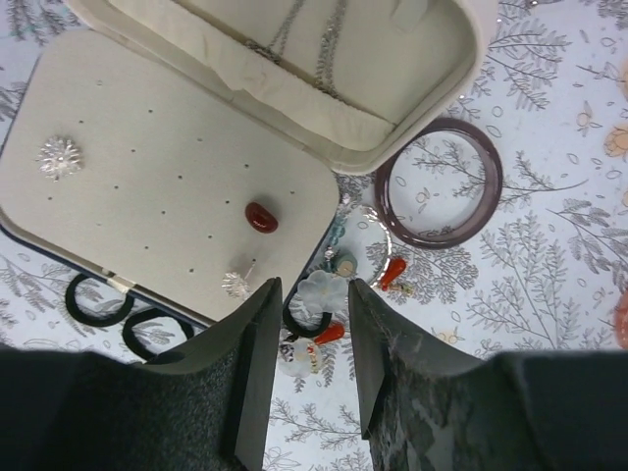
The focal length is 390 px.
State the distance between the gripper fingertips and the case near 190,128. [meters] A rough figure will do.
Roughly 0.10 meters.
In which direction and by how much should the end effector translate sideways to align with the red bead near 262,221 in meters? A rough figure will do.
Left by 0.03 meters.
